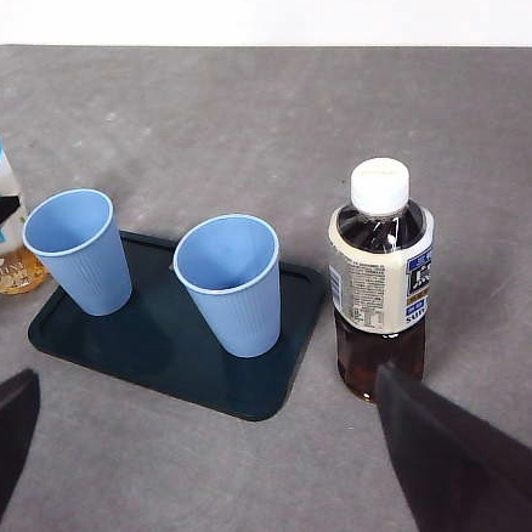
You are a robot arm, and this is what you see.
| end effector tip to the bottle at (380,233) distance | 0.215 meters |
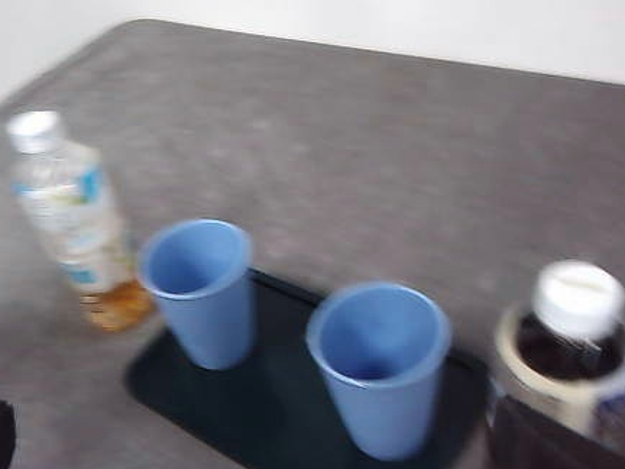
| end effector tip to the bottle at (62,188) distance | 0.389 meters |
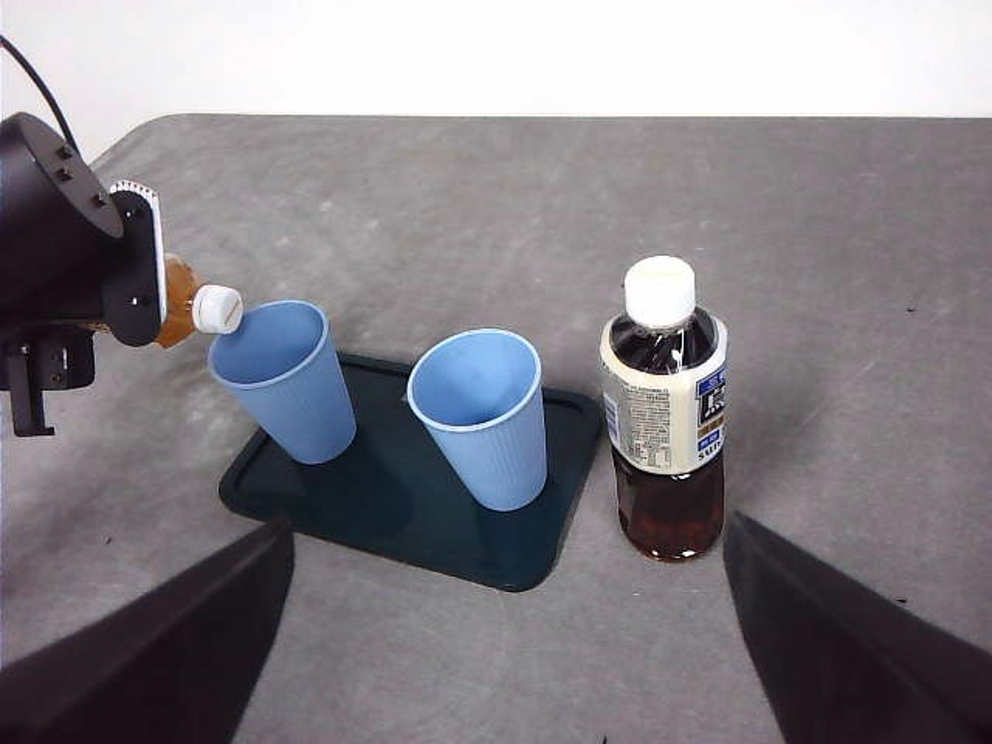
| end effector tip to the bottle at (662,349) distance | 0.208 meters |
